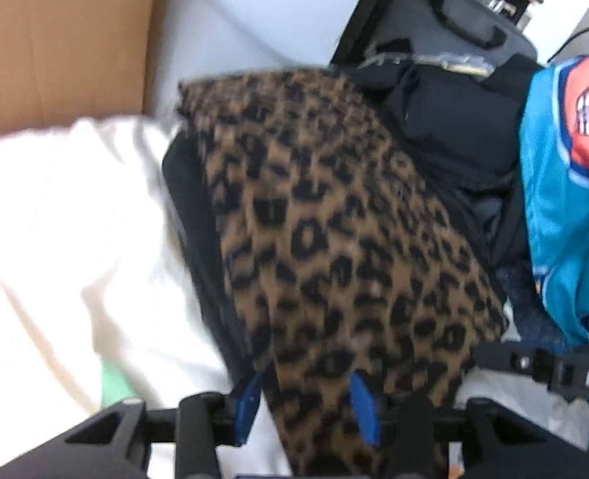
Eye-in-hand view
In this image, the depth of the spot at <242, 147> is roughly 211 millimeters.
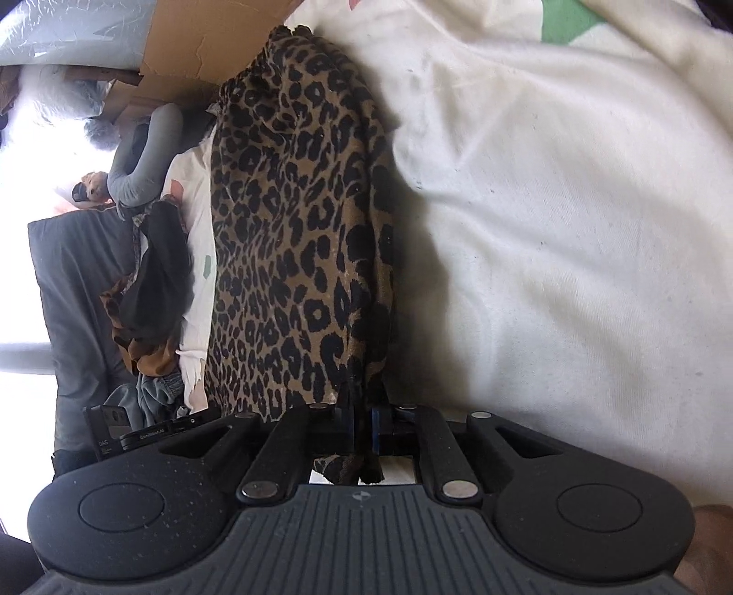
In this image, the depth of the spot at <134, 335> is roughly 610 millimeters.
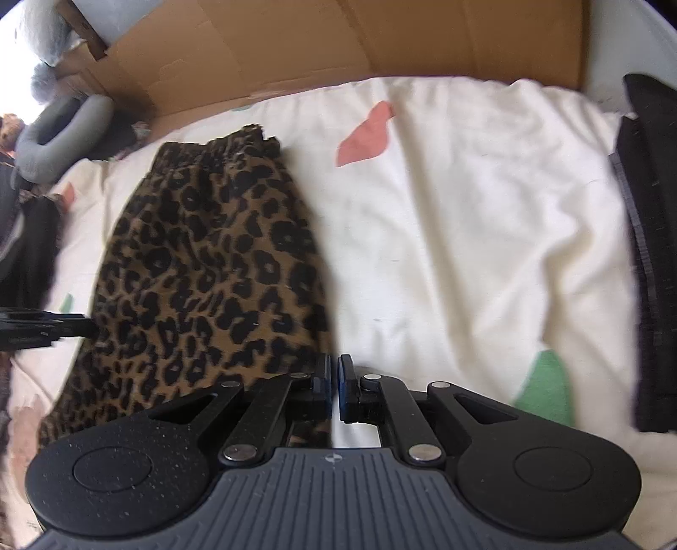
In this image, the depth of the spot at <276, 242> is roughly 202 millimeters.
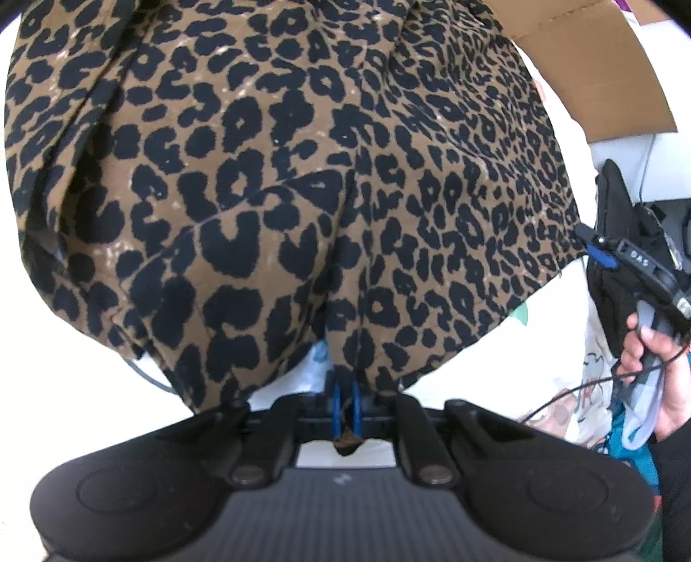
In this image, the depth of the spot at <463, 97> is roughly 212 millimeters.
